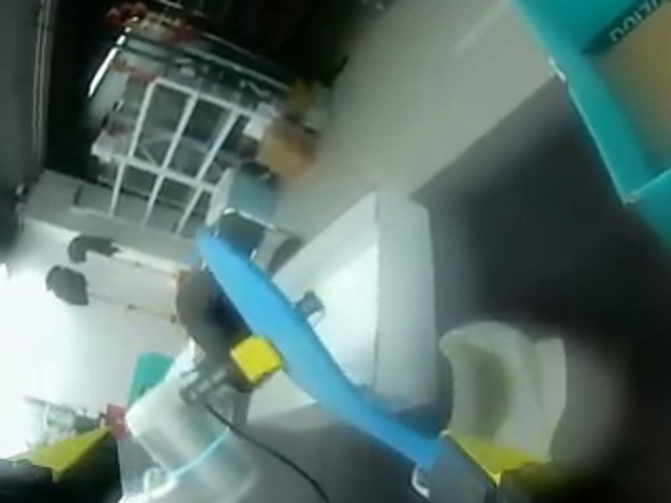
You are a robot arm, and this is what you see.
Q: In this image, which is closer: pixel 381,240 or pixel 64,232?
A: pixel 381,240
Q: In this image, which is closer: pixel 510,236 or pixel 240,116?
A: pixel 510,236
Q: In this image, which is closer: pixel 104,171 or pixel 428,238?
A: pixel 428,238
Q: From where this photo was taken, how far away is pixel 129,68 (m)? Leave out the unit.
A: 3.03
